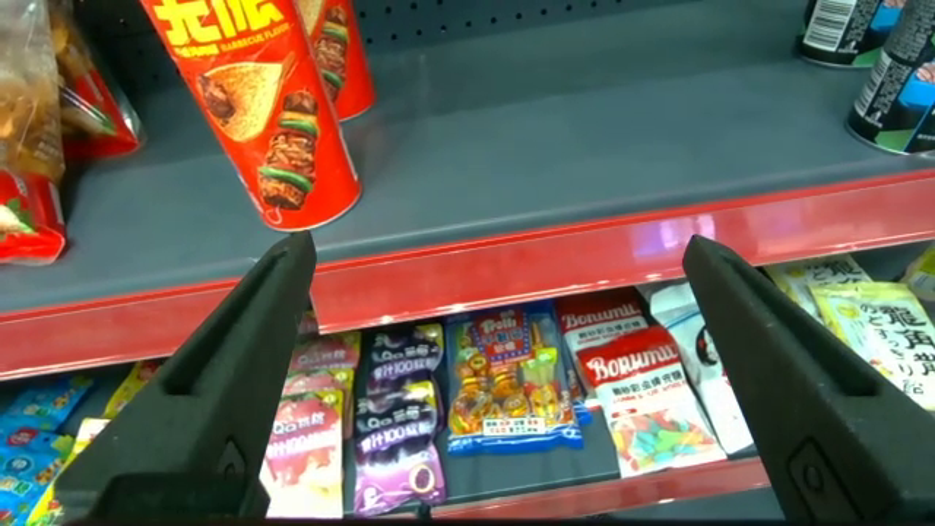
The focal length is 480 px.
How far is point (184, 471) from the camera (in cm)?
6.4
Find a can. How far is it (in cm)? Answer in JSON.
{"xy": [235, 43], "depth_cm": 20.6}
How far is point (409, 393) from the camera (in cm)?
62.3
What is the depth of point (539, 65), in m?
0.400
